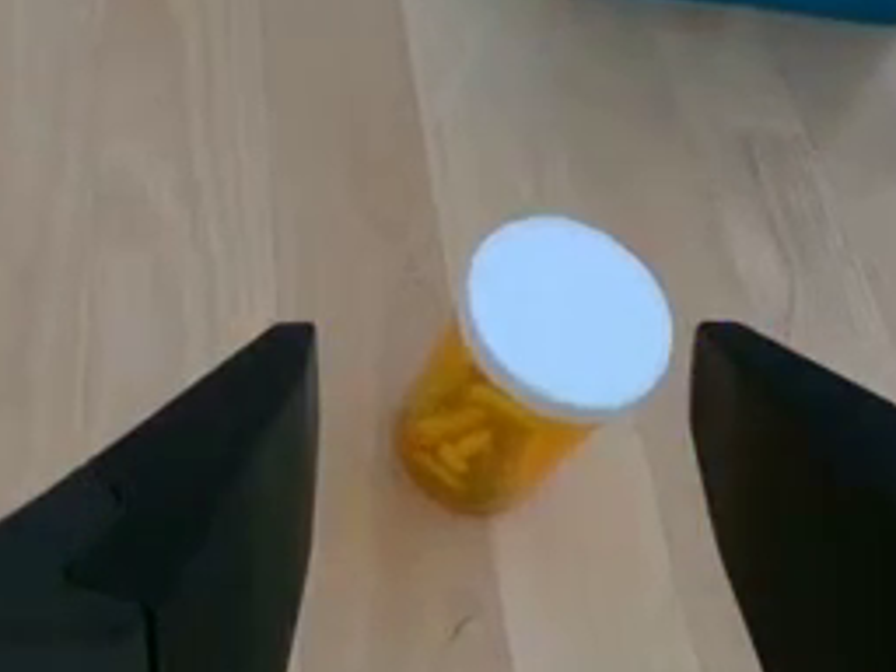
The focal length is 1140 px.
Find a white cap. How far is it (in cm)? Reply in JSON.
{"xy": [565, 309], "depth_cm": 23.0}
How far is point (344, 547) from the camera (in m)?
0.255
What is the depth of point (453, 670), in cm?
24.5
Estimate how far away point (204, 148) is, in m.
0.312
